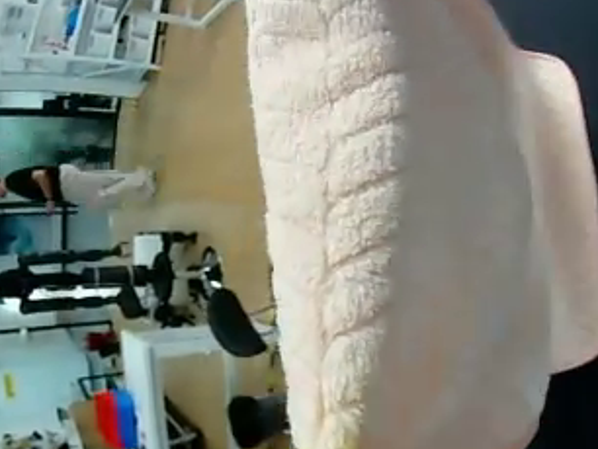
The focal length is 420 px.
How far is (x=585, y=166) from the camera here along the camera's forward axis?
32.6cm

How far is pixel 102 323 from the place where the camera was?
4497 mm

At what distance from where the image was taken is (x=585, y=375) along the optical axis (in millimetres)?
310

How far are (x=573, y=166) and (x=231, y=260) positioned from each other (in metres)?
2.127

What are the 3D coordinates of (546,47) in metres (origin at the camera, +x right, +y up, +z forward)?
(0.259, 0.205, 0.363)

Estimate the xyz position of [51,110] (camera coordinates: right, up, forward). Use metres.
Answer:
(-2.809, 1.418, 4.031)

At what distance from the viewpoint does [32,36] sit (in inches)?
109.48

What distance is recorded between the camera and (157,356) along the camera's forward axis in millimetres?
1459

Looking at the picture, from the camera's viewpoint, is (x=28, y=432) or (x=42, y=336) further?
(x=42, y=336)

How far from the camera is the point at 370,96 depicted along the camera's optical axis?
10.1cm

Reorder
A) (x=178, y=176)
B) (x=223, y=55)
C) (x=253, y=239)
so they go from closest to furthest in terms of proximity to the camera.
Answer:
(x=253, y=239) < (x=223, y=55) < (x=178, y=176)

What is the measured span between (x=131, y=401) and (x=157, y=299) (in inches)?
35.58

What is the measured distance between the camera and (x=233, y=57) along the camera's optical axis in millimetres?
2452

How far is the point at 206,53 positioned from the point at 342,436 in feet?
10.085

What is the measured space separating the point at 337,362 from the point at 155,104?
387.8 cm

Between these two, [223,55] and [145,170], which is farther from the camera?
[145,170]

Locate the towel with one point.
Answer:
(393, 184)

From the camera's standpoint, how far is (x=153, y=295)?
100.41 inches
